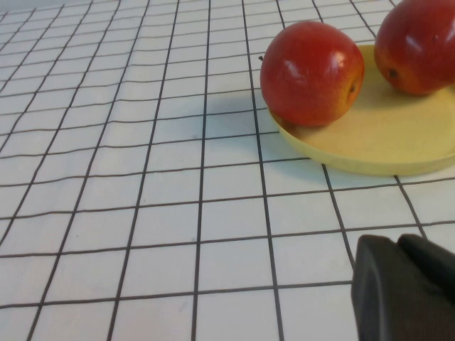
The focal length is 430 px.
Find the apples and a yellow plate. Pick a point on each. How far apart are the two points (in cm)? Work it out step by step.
Apples: at (313, 73), depth ≈ 32.0 cm
Yellow plate: at (384, 138), depth ≈ 34.7 cm
Gap in the image plane ≈ 7.8 cm
Depth gap = 34.7 − 32.0 = 2.7 cm
Total distance = √(gap in the image plane² + depth gap²) = √(7.8² + 2.7²) = 8.3 cm
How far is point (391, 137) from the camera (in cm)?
34.7
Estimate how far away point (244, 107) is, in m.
0.411
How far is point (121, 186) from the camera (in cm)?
34.9
